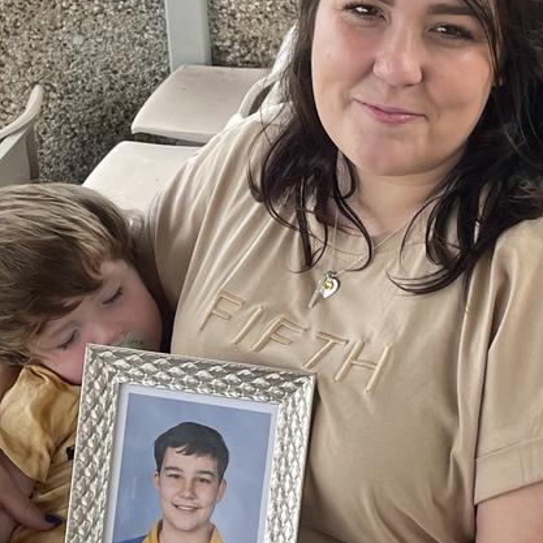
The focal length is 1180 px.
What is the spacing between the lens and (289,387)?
1357 mm

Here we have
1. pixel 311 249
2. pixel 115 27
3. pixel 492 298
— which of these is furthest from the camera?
pixel 115 27

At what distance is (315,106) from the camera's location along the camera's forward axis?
155 centimetres

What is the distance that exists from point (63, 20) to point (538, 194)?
111 inches

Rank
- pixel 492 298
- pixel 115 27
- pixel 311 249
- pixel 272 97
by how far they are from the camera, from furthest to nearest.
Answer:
pixel 115 27
pixel 272 97
pixel 311 249
pixel 492 298

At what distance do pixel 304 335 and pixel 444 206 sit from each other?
0.23 m

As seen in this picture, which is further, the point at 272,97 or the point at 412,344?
the point at 272,97

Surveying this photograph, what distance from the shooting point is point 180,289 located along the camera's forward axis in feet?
5.56

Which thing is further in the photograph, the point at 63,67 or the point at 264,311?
the point at 63,67

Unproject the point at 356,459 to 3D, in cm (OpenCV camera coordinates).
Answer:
(9, 21, 130)

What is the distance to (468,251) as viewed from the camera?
4.23 feet

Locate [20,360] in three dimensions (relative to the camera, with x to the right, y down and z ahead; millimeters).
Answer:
(-366, 129, 1718)

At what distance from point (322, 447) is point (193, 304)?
301mm

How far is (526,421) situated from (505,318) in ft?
0.36

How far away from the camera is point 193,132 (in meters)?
3.48

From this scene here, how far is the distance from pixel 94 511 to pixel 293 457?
28 centimetres

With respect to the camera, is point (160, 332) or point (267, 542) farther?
point (160, 332)

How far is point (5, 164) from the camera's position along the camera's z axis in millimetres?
3454

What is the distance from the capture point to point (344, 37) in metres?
1.33

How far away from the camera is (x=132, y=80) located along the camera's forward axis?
13.2ft

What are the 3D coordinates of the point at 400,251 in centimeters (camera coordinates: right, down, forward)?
(15, -2, 139)

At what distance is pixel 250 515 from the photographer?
54.5 inches

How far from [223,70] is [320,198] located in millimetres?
2402
